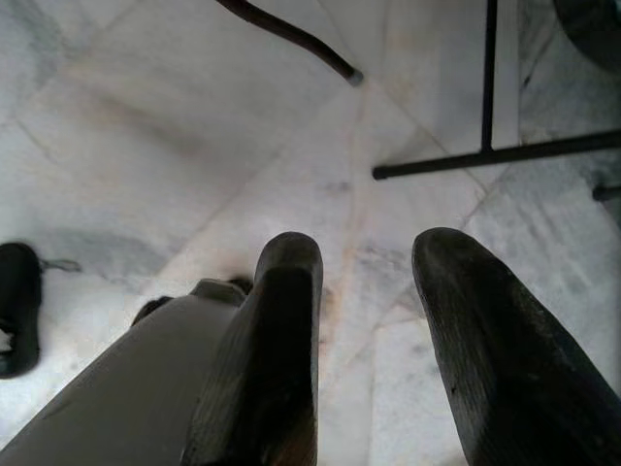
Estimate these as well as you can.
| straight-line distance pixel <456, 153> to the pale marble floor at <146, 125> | 50.3 centimeters |
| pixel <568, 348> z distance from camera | 6.0 centimeters |
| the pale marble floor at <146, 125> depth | 59.7 centimeters |
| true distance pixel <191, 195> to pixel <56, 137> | 21.3 centimeters |
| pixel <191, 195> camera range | 60.6 centimeters |
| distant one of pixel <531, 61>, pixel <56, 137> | pixel <531, 61> |
